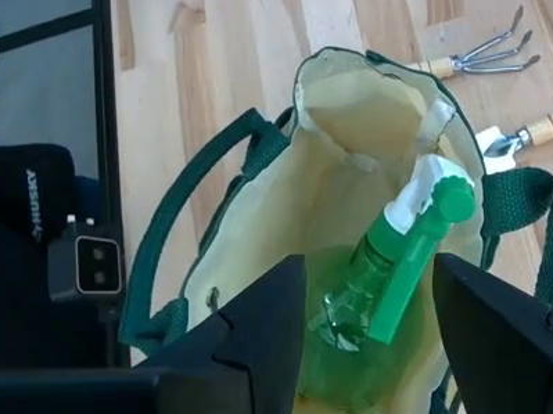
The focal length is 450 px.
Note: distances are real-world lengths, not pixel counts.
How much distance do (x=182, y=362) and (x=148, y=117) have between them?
0.382 metres

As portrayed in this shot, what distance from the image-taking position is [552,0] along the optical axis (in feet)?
1.053

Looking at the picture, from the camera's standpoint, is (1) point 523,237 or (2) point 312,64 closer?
(2) point 312,64

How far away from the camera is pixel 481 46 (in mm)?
332

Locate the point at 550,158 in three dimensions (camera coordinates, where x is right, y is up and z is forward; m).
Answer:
(0.197, 0.035, 0.300)

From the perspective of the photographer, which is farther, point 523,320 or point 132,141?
point 132,141

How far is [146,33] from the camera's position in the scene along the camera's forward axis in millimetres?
440

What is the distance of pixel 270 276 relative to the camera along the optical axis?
0.093 meters

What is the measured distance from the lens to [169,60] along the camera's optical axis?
424 mm

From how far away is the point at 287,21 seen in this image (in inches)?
15.49

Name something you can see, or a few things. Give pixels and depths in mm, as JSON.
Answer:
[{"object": "green spray bottle", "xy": [401, 266], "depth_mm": 179}]

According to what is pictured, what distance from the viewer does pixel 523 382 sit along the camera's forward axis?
6.2 cm

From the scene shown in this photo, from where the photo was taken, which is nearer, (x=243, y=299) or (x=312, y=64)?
(x=243, y=299)

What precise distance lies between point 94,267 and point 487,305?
334 mm

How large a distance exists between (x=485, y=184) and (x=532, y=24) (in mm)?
224

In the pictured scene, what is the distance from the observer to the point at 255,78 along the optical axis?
0.391m

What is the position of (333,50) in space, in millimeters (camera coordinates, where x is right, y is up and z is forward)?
(27, 73, 207)

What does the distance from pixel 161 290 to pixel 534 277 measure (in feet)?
0.927
